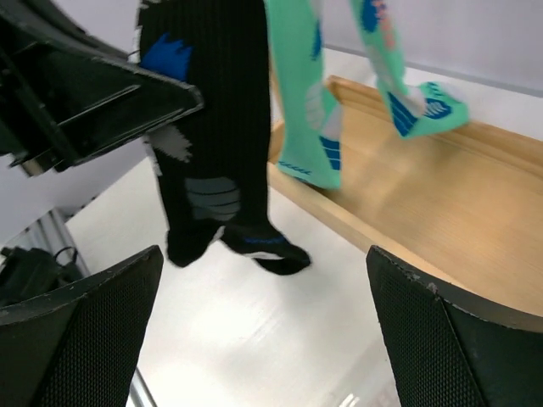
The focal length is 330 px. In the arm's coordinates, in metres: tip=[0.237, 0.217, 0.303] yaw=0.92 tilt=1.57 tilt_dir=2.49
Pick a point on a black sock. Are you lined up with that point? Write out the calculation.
Black sock: pixel (208, 44)
Going straight down, the gripper lands at: (345, 386)
Gap right in the picture ~ -0.018 m
Gap up in the picture ~ 0.107 m
Picture right, in the arm's axes = (cos(yaw), sin(yaw)) = (cos(0.92), sin(0.92)) = (0.606, 0.796)
Picture up, in the arm's axes = (-sin(yaw), cos(yaw)) = (-0.796, 0.606)
Move = gap right * picture right + gap up * picture up = -0.018 * (0.606, 0.796) + 0.107 * (-0.796, 0.606) = (-0.096, 0.051) m
Target = tip + move = (0.237, 0.217) + (-0.096, 0.051) = (0.141, 0.268) m
Length of the move = sqrt((-0.096)**2 + 0.051**2) = 0.109 m
Lined up (within 0.02 m)? 0.109 >= 0.02, so no
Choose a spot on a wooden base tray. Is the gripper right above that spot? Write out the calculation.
Wooden base tray: pixel (451, 201)
Going straight down, the gripper lands at: (345, 386)
Gap right in the picture ~ 0.176 m
Gap up in the picture ~ 0.213 m
Picture right, in the arm's axes = (cos(yaw), sin(yaw)) = (cos(0.92), sin(0.92)) = (0.606, 0.796)
Picture up, in the arm's axes = (-sin(yaw), cos(yaw)) = (-0.796, 0.606)
Move = gap right * picture right + gap up * picture up = 0.176 * (0.606, 0.796) + 0.213 * (-0.796, 0.606) = (-0.063, 0.269) m
Target = tip + move = (0.237, 0.217) + (-0.063, 0.269) = (0.174, 0.486) m
Length of the move = sqrt((-0.063)**2 + 0.269**2) = 0.276 m
Lined up (within 0.02 m)? 0.276 >= 0.02, so no
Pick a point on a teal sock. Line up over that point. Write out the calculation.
Teal sock: pixel (310, 157)
Going straight down, the gripper lands at: (345, 386)
Gap right in the picture ~ 0.003 m
Gap up in the picture ~ 0.246 m
Picture right, in the arm's axes = (cos(yaw), sin(yaw)) = (cos(0.92), sin(0.92)) = (0.606, 0.796)
Picture up, in the arm's axes = (-sin(yaw), cos(yaw)) = (-0.796, 0.606)
Move = gap right * picture right + gap up * picture up = 0.003 * (0.606, 0.796) + 0.246 * (-0.796, 0.606) = (-0.194, 0.151) m
Target = tip + move = (0.237, 0.217) + (-0.194, 0.151) = (0.043, 0.368) m
Length of the move = sqrt((-0.194)**2 + 0.151**2) = 0.246 m
Already lined up (within 0.02 m)? 0.246 >= 0.02, so no
